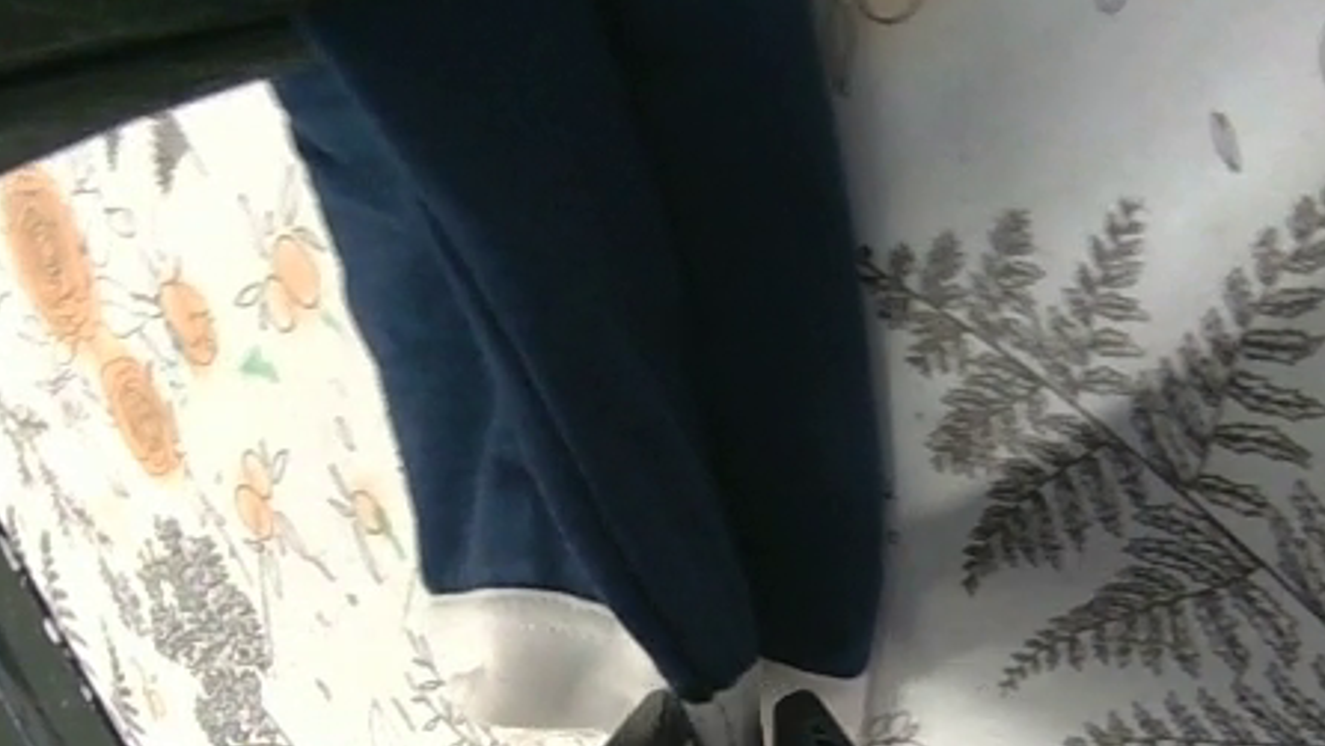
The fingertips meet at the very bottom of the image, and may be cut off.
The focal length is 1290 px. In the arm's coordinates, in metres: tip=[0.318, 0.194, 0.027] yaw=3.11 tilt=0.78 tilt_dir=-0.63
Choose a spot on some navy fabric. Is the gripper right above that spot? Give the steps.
Navy fabric: at (562, 105)
Going straight down, the gripper lands at: (730, 716)
Error right in the picture ~ -0.018 m
Error up in the picture ~ 0.066 m
Picture right, in the arm's axes = (cos(yaw), sin(yaw)) = (cos(3.11), sin(3.11)) = (-1.000, 0.032)
Picture up, in the arm's axes = (-sin(yaw), cos(yaw)) = (-0.032, -1.000)
Move = error right * picture right + error up * picture up = -0.018 * (-1.000, 0.032) + 0.066 * (-0.032, -1.000) = (0.016, -0.067) m
Target = tip + move = (0.318, 0.194) + (0.016, -0.067) = (0.334, 0.127) m
Length of the move = sqrt(0.016**2 + (-0.067)**2) = 0.069 m
Lined up (within 0.02 m)? 0.069 >= 0.02, so no
